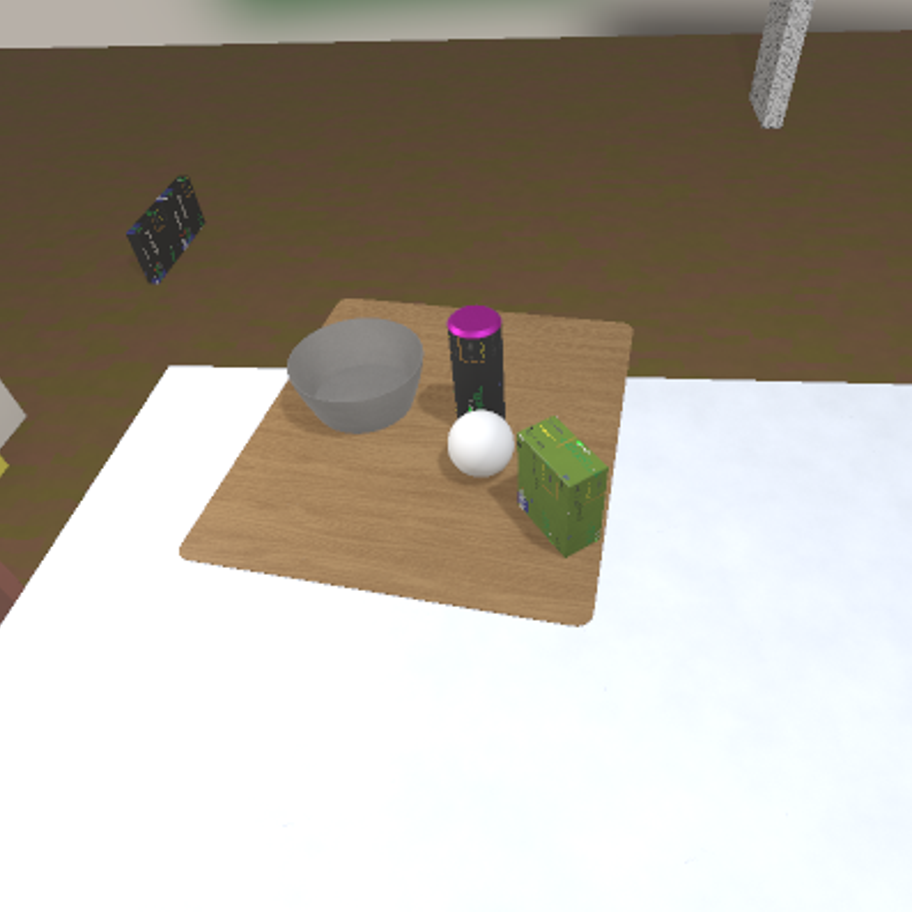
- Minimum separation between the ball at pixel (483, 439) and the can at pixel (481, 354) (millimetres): 11
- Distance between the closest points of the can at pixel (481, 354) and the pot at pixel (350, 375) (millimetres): 40
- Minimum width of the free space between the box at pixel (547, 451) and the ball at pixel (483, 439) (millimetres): 31
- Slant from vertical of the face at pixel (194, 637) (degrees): 90
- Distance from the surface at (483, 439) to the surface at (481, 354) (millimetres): 83
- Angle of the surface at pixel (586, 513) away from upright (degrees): 0
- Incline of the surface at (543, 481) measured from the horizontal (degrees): 90
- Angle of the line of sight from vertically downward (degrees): 45
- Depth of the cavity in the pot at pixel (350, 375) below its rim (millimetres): 54
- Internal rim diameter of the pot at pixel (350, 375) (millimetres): 146
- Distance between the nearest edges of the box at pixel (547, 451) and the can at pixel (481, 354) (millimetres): 99
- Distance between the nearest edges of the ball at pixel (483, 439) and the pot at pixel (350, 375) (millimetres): 72
